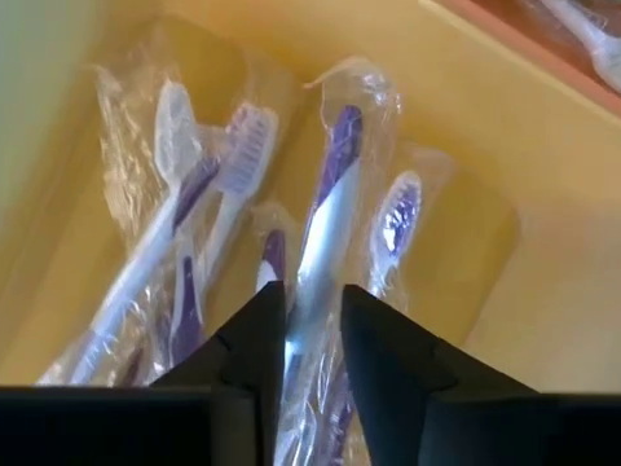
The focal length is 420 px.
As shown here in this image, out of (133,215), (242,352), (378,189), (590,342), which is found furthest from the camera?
(590,342)

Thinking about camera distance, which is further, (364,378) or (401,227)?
(401,227)

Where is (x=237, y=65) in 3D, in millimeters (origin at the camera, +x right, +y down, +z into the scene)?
(-23, -53, 130)

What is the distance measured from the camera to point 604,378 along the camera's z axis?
18.7 cm

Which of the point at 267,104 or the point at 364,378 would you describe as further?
the point at 267,104

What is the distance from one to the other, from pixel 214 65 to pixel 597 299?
0.176 metres

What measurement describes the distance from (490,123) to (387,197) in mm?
44

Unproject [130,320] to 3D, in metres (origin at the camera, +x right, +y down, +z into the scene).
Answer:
(-0.054, 0.026, 0.120)

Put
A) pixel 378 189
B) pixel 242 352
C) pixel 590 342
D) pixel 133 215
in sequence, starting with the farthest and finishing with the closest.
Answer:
pixel 590 342 > pixel 378 189 > pixel 133 215 > pixel 242 352

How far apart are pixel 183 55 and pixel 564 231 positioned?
0.517 feet

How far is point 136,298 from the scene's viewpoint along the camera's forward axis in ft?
0.390

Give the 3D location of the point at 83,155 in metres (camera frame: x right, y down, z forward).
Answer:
(-0.069, -0.024, 0.122)

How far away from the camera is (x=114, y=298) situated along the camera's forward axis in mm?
117

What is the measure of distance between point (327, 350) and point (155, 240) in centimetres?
6.2

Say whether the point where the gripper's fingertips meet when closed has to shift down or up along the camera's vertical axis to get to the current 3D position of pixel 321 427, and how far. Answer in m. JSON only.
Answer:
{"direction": "down", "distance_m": 0.043}

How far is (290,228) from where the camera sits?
14.1 centimetres

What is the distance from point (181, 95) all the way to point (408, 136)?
0.079 meters

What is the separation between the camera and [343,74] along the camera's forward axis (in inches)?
5.39

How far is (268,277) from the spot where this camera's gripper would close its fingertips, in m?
0.033

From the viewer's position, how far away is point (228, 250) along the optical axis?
0.137 metres

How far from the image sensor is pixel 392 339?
7.5 centimetres

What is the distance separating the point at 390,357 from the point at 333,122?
0.092m

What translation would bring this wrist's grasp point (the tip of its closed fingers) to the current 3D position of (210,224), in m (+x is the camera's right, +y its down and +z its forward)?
(-0.032, -0.023, 0.019)

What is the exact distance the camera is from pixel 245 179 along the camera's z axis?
130 mm

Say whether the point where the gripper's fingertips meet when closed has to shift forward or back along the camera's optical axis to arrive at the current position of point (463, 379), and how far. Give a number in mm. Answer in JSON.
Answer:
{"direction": "back", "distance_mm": 48}

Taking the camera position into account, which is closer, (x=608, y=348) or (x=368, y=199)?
(x=368, y=199)

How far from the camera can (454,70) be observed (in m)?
0.138
